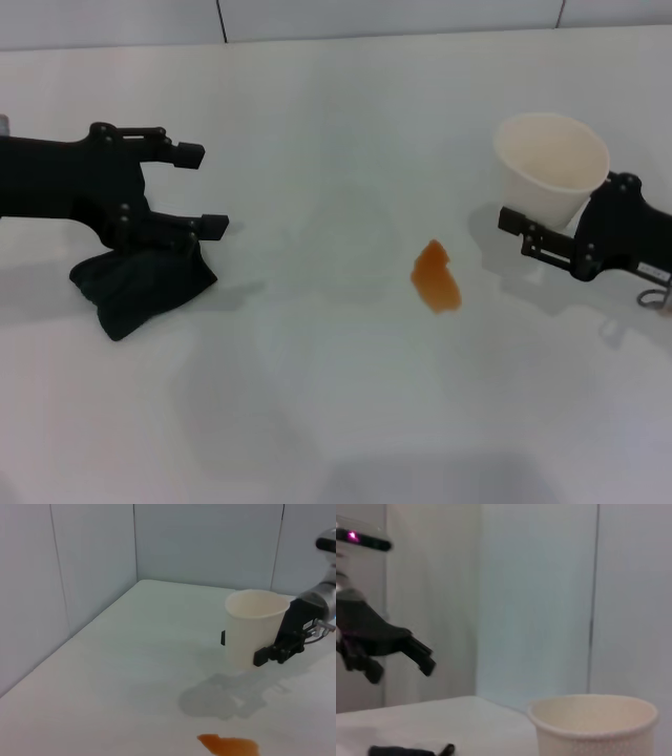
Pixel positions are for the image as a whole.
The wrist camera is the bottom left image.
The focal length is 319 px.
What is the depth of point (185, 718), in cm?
45.0
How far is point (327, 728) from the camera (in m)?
0.439
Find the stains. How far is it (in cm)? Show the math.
Pixel: (228, 745)
Edge pixels: (203, 744), (257, 744)
Size in the image = 257 - 203 = 54 px
True size: about 6.9 cm
Depth = focal length * true size / size in the image = 319 * 6.9 / 54 = 40.8 cm
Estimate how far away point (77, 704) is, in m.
0.469
